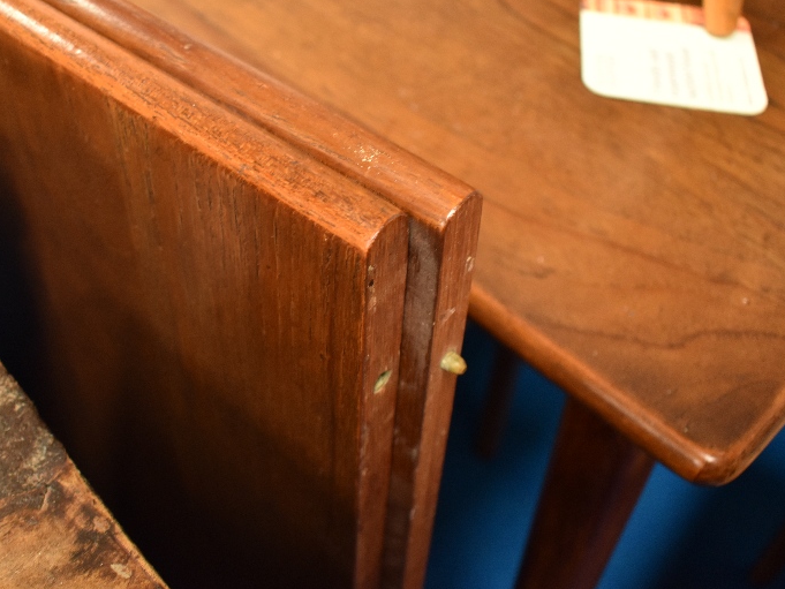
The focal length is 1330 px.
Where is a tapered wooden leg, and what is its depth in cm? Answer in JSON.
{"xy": [497, 402], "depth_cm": 107.4}
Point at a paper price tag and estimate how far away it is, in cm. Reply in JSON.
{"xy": [667, 55], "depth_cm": 70.7}
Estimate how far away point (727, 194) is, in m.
0.63
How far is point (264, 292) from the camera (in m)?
0.54
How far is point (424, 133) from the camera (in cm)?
65.2
